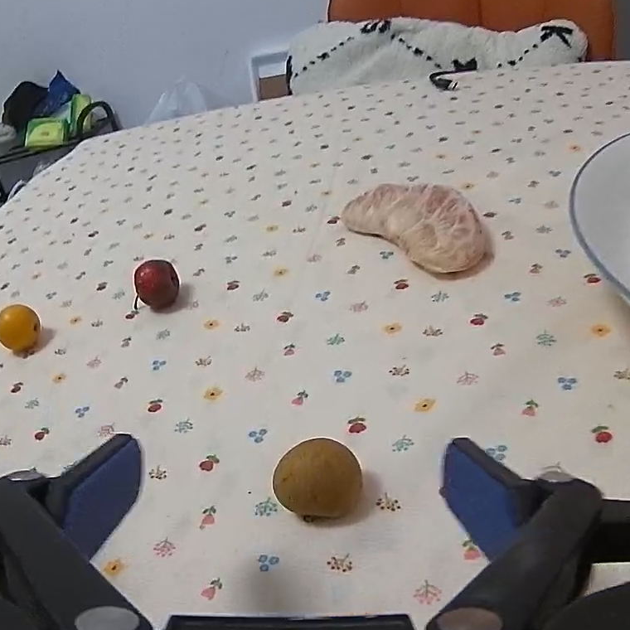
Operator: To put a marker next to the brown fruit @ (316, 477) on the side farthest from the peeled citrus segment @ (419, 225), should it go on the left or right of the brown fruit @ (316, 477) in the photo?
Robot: left
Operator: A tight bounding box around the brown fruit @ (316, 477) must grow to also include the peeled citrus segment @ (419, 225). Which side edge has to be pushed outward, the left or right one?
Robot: right
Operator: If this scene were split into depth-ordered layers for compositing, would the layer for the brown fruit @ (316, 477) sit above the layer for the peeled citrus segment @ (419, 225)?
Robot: yes
